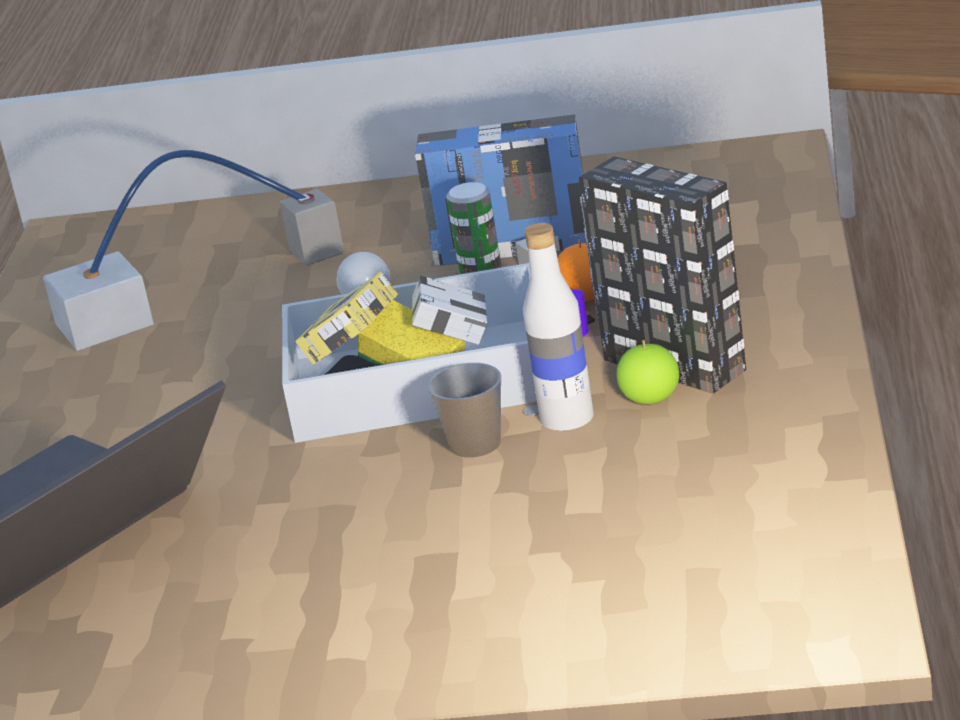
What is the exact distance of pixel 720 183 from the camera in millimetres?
2466

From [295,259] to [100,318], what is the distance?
0.935 feet

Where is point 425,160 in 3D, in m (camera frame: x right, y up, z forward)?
(-0.068, 0.248, 2.861)

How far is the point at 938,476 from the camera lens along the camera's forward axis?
3.484 metres

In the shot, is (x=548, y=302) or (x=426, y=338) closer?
(x=548, y=302)

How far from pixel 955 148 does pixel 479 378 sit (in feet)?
7.306

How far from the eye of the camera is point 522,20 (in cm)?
548.6

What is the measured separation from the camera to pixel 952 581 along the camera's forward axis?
127.65 inches

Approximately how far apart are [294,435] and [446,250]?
43.7 cm

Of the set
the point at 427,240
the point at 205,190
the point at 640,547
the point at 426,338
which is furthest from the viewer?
the point at 205,190

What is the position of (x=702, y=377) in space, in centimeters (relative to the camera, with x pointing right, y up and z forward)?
(24.6, -1.9, 254.2)

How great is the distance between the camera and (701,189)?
2460 mm

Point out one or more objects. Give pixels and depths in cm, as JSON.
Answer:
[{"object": "bottle", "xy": [554, 337], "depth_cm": 246.7}]

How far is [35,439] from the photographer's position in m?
2.683

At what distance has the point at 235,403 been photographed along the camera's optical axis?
268.8cm

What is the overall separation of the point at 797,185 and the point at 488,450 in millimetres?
706

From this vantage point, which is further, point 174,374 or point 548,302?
point 174,374

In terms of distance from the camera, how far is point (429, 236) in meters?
3.012
